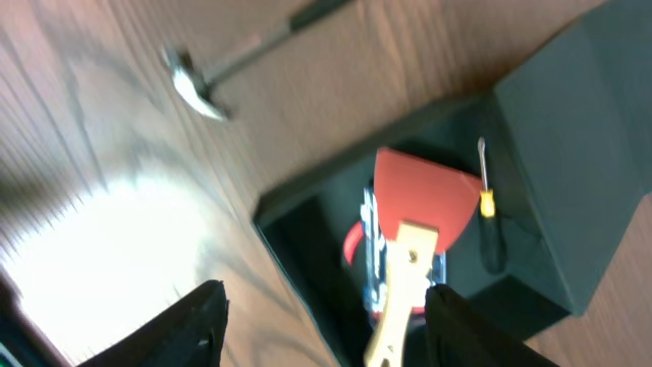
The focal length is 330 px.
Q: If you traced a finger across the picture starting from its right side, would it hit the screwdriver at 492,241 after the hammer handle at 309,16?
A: no
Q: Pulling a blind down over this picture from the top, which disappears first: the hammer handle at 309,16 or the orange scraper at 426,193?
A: the hammer handle
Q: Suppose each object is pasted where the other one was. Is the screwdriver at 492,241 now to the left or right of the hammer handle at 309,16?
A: left
